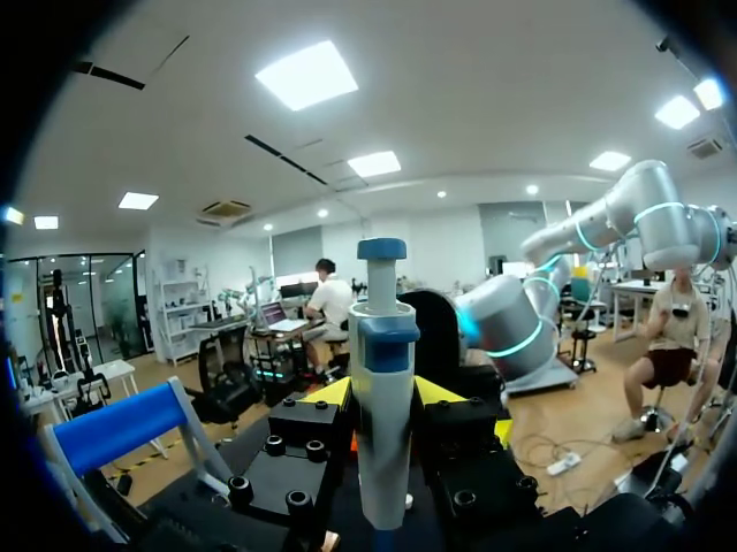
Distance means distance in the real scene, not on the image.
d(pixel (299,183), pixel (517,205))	15.1 ft
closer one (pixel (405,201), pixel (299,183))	pixel (299,183)
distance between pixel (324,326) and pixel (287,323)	1.5 ft
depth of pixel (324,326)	8.6 ft
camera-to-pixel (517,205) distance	15.6 ft
